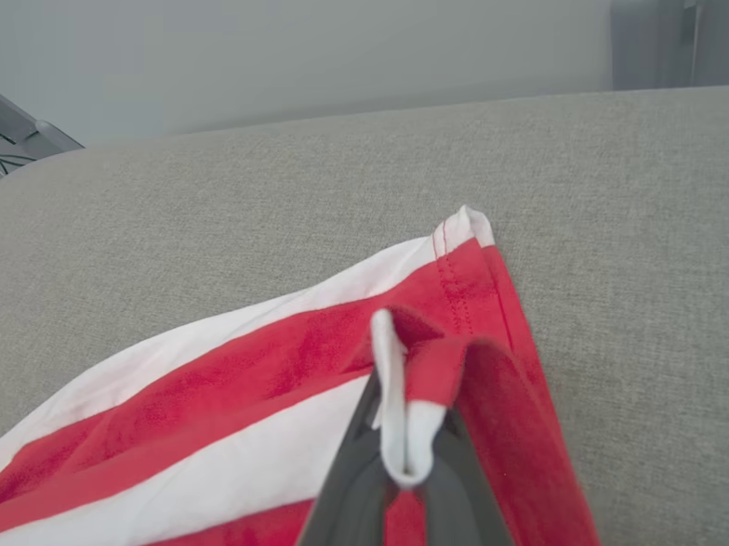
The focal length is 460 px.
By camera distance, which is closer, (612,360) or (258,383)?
(612,360)

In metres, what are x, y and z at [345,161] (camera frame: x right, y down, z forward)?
(-0.009, -0.056, 0.243)

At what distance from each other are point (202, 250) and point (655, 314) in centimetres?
21.2

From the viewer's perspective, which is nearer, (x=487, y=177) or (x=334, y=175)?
(x=487, y=177)

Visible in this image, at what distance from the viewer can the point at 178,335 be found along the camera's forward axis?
0.696 feet

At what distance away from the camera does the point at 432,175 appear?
0.21 metres

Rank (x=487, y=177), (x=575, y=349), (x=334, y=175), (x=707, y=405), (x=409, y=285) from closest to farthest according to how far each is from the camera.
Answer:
(x=707, y=405)
(x=575, y=349)
(x=409, y=285)
(x=487, y=177)
(x=334, y=175)

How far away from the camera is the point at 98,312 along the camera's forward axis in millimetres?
268

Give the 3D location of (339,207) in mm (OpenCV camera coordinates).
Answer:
(-11, -30, 223)

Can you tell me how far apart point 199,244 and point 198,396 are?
0.10 meters

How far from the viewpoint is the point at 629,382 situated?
126 mm

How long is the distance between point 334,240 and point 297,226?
0.03 meters

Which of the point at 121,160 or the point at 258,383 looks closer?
the point at 258,383

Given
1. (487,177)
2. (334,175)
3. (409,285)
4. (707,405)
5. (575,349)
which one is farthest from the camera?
(334,175)

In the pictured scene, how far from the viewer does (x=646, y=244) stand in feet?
0.48

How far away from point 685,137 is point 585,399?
0.11m

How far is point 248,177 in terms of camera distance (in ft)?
0.90

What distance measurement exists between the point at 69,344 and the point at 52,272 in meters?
0.08

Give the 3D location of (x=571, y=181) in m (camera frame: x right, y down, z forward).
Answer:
(0.079, -0.035, 0.174)

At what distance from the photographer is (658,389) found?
121mm

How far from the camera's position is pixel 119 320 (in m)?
0.25

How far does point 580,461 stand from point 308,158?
0.20 meters

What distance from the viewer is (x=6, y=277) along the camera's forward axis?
350mm
